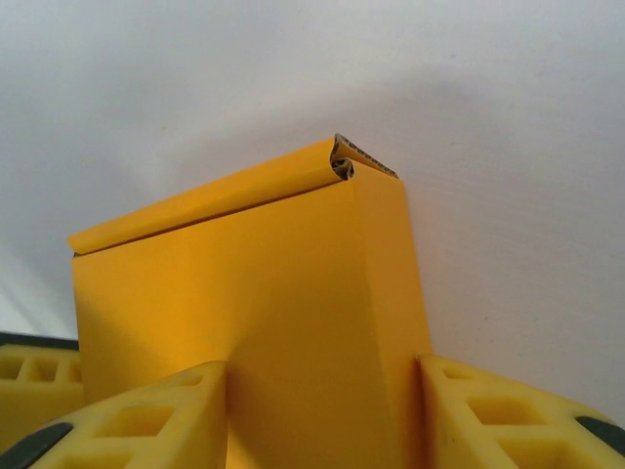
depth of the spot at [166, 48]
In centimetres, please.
16 cm.
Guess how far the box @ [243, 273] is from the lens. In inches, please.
Looks like 4 in.
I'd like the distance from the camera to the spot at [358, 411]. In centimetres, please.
Its depth is about 7 cm.
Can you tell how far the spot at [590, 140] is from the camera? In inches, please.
The spot at [590, 140] sits about 3 in away.
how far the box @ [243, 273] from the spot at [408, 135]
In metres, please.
~0.06 m
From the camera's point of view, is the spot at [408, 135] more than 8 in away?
Nope
